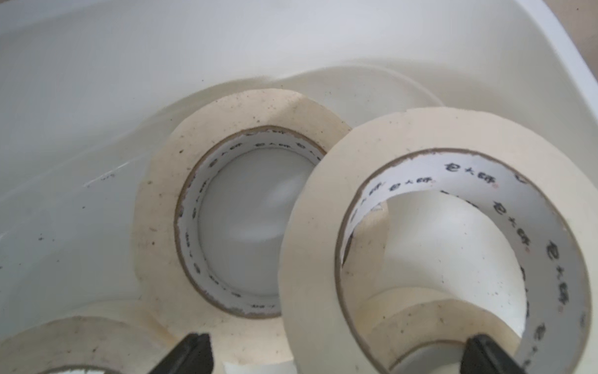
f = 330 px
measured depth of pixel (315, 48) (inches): 6.1
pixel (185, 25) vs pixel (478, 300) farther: pixel (478, 300)
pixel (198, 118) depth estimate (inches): 6.1
